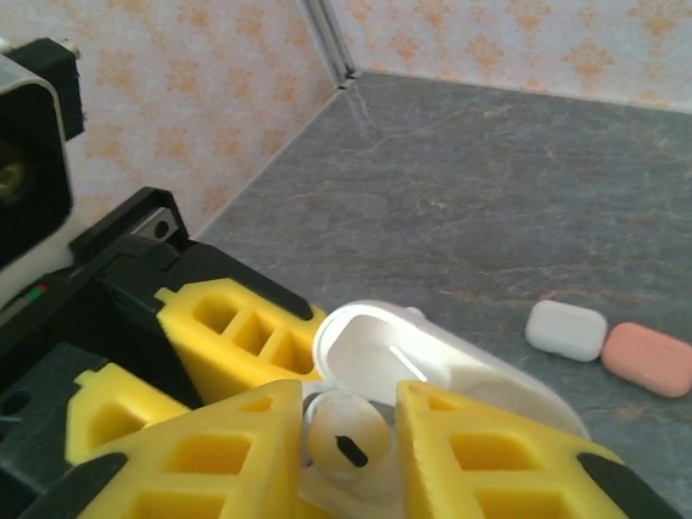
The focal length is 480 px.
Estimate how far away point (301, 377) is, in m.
0.113
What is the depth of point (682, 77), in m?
0.519
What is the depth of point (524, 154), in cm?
56.2
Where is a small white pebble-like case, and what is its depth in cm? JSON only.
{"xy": [569, 330], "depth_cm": 38.8}
